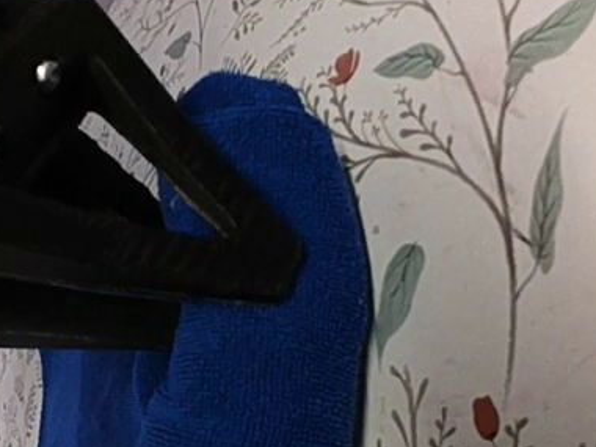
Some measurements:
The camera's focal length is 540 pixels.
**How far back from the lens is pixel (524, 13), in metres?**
0.109 metres

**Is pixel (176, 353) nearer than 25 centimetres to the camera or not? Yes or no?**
yes

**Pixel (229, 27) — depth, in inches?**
9.0 inches

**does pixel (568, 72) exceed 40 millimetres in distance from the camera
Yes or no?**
yes

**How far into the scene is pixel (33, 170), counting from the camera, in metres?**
0.099 metres

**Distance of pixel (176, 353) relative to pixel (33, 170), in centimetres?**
4.8 centimetres

